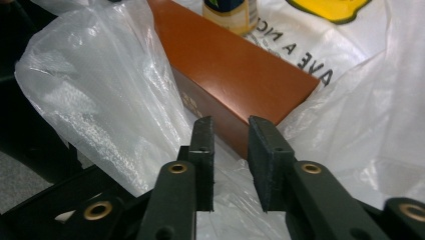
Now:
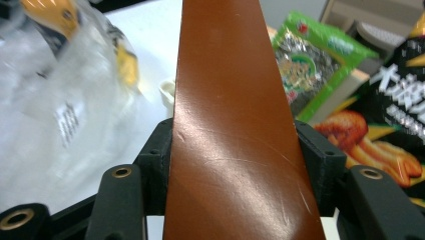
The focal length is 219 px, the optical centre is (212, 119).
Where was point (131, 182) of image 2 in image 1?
on the gripper
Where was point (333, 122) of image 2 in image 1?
out of view
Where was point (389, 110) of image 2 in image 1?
out of view
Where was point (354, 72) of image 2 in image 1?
out of view
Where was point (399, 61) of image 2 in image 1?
out of view
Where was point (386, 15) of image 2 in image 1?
out of view
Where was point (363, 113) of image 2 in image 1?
out of view
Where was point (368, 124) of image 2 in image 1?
out of view
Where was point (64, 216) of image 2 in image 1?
on the gripper
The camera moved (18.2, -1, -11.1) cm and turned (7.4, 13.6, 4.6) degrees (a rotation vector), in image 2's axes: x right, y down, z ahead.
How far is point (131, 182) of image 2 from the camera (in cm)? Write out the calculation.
Match in image 1: it moves with the camera, so can't triangulate
Estimated depth ≈ 6.2 cm
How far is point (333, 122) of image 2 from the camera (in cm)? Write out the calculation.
Match in image 1: out of view, so can't triangulate
Estimated depth ≈ 22.0 cm
